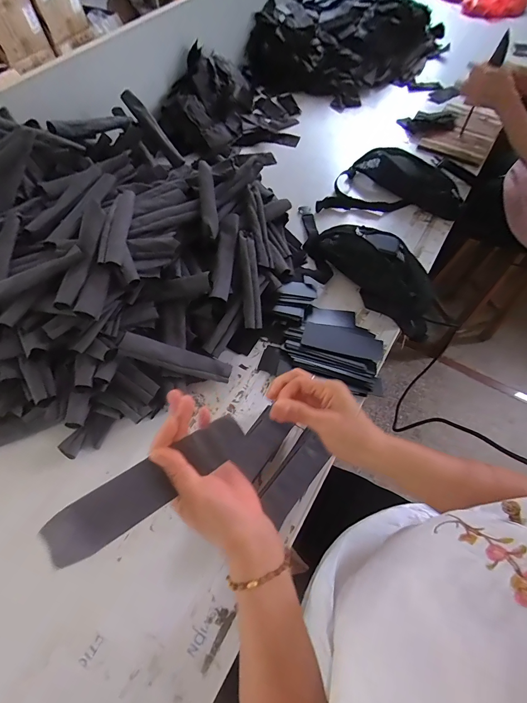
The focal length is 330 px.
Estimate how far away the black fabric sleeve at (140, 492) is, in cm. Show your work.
Opposite edges: (49, 551), (238, 425)
Physical size ≈ 20.6 cm
Size in the image = √((238 - 49)² + (551 - 425)²) = 227 px
Distance from the camera = focal length × physical size / size in the image = 330 × 20.6 / 227 = 29.9 cm
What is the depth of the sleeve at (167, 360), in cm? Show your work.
Opposite edges: (119, 342), (230, 376)
Physical size ≈ 19.7 cm
Size in the image = √((230 - 119)² + (376 - 342)²) = 116 px
Distance from the camera = focal length × physical size / size in the image = 330 × 19.7 / 116 = 56.0 cm
